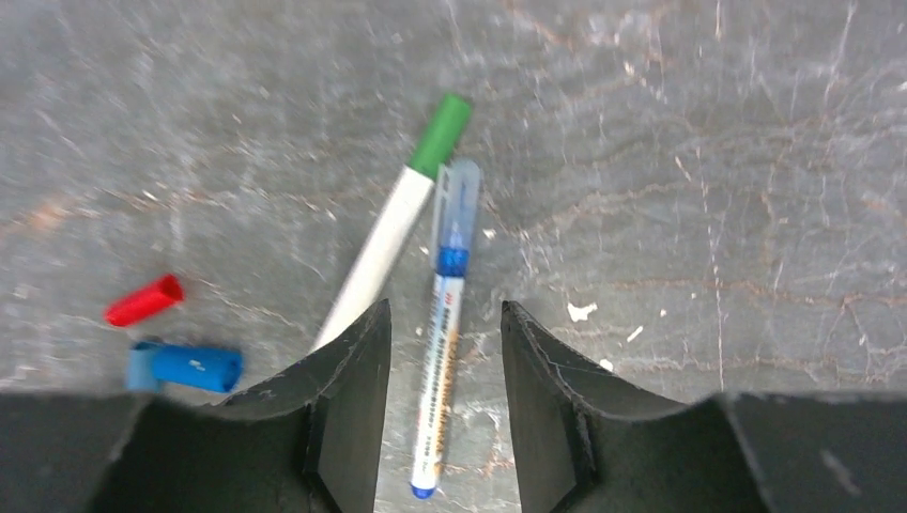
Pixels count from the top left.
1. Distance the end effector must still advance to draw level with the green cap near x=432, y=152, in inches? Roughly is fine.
Roughly 2 inches
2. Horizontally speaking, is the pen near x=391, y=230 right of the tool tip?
No
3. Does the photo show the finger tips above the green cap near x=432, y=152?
No
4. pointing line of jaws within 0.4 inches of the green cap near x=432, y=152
No
